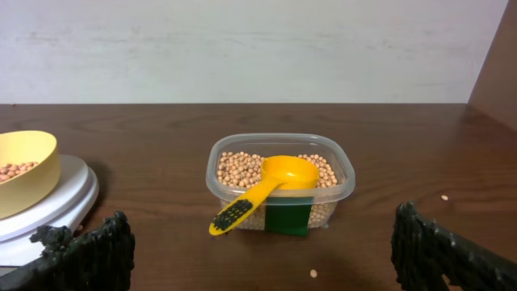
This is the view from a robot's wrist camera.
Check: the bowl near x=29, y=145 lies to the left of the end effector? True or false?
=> true
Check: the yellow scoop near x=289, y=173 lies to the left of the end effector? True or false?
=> false
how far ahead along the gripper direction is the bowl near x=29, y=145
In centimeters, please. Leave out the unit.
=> 21.6
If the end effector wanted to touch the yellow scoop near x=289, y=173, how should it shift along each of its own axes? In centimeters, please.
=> right: 3.6, down: 7.9, forward: 18.0
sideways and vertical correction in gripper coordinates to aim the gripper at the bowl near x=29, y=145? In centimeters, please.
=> left: 28.1, down: 6.4
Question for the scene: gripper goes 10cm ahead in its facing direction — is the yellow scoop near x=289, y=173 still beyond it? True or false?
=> true
